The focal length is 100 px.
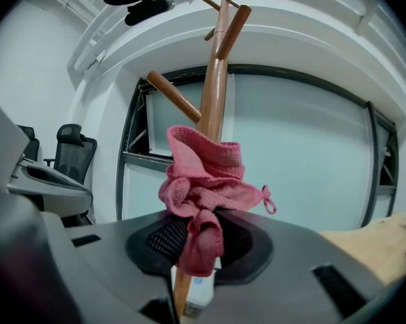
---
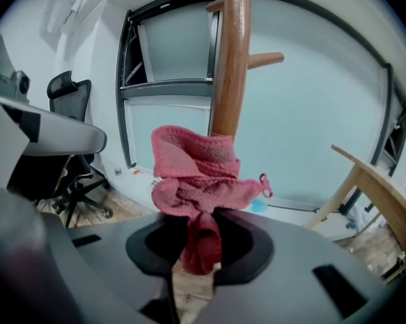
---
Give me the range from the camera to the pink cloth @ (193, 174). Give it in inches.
3.5
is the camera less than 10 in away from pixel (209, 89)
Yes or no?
No.
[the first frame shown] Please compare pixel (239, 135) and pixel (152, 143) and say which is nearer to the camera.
pixel (239, 135)
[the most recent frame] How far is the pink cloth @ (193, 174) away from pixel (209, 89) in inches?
22.8
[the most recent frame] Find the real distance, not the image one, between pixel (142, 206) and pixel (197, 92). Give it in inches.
35.5
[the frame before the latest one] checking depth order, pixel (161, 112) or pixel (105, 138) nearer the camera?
pixel (105, 138)
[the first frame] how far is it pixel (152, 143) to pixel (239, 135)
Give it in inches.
35.2
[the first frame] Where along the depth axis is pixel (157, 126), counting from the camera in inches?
38.8
